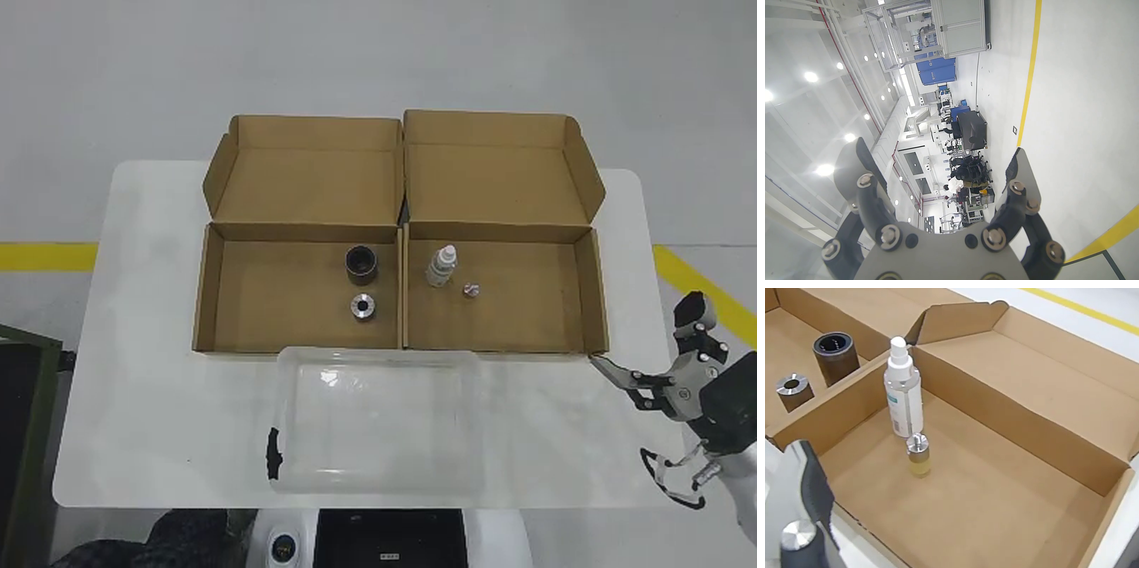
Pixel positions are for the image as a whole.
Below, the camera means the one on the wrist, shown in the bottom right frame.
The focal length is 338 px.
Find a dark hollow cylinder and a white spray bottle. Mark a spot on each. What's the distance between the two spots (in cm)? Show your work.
Dark hollow cylinder: at (834, 358), depth ≈ 43.6 cm
White spray bottle: at (904, 391), depth ≈ 38.0 cm
Gap in the image plane ≈ 11.7 cm
Depth gap = 43.6 - 38.0 = 5.6 cm
Straight-line distance = sqrt(gap in the image plane^2 + depth gap^2) = sqrt(11.7^2 + 5.6^2) = 13.0 cm
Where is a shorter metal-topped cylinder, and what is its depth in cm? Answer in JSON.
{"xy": [795, 391], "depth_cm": 41.2}
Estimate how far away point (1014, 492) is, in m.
0.405
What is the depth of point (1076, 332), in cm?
183.8
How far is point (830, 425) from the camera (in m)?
0.406
